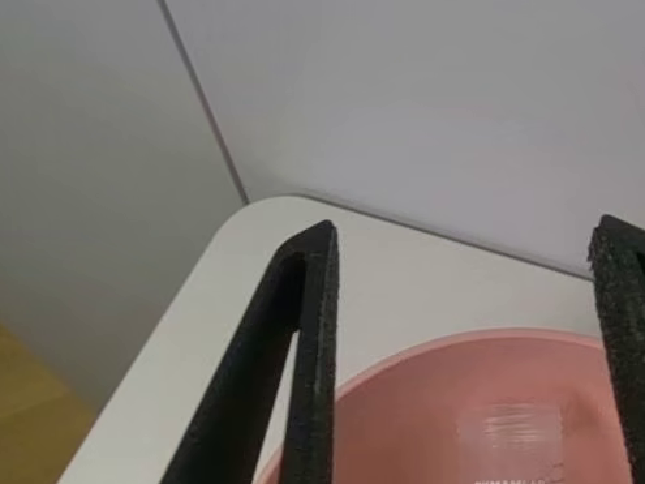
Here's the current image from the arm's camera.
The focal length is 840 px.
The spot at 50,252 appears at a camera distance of 614mm.
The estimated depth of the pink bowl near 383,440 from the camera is 247mm.
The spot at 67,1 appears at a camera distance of 332mm.
